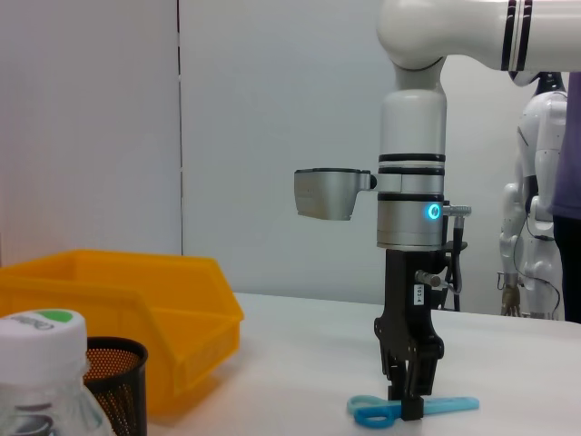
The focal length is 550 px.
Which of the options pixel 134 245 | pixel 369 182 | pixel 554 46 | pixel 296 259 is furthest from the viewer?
pixel 296 259

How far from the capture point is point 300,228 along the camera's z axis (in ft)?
2.986

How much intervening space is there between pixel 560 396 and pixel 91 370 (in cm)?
43.4

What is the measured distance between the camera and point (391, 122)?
0.461 metres

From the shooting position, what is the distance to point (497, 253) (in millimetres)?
2456

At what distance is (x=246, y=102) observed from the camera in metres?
0.906

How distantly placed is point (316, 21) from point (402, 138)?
476mm

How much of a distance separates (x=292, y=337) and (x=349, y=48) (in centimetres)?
45.1

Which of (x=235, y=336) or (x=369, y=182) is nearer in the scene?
(x=369, y=182)

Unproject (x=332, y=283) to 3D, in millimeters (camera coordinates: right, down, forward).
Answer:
(79, 104, 907)

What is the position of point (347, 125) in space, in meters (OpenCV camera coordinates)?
(0.099, -0.150, 0.874)

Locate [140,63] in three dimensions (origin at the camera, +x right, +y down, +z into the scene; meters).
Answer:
(-0.208, -0.228, 0.806)

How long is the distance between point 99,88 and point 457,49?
18.22 inches

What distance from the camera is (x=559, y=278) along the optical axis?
5.637 ft

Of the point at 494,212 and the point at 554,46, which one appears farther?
the point at 494,212

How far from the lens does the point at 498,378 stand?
58.4cm

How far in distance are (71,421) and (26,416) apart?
0.016 m

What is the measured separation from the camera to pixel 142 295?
1.571ft

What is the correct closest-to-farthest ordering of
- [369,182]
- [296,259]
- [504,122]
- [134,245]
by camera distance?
[369,182]
[134,245]
[296,259]
[504,122]

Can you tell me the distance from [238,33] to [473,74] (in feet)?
5.818

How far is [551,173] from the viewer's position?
1.734 m

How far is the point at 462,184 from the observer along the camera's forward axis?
2.462 metres

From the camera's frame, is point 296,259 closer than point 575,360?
No
